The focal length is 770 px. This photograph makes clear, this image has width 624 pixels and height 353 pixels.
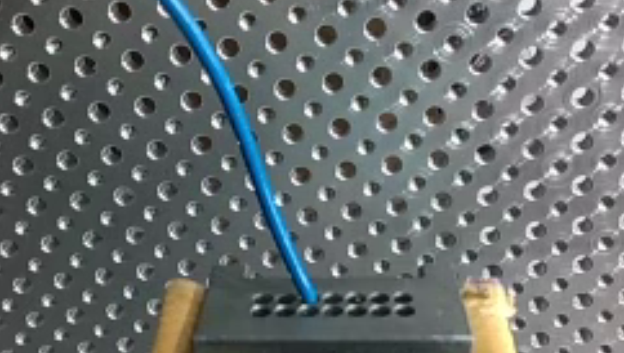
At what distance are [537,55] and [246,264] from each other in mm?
158

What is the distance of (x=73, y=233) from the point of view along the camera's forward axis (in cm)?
35.6

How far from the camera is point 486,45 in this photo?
310 mm

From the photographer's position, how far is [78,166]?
341 mm

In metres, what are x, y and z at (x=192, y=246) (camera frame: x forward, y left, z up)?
(0.356, 0.055, -0.032)

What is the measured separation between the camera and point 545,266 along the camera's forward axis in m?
0.354

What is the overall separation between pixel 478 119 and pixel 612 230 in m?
0.082

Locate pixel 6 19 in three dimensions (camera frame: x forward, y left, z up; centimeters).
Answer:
(31.6, 12.2, 6.3)

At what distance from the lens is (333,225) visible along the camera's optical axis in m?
0.348

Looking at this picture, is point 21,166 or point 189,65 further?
point 21,166

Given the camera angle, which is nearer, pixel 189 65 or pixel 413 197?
pixel 189 65

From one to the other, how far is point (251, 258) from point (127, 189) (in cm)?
6.4

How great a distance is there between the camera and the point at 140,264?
36.1 cm

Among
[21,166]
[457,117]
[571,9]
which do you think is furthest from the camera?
[21,166]

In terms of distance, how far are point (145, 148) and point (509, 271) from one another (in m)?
0.173

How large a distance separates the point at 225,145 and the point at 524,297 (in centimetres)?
15.5

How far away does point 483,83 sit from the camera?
1.040 ft

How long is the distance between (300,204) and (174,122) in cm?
6.5

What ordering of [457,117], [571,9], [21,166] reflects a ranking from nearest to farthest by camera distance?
[571,9]
[457,117]
[21,166]

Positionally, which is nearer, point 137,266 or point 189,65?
point 189,65

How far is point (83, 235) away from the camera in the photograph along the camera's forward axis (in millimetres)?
356

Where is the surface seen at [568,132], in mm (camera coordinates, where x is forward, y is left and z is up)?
(324, -107, 18)

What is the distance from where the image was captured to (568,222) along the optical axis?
0.342 m
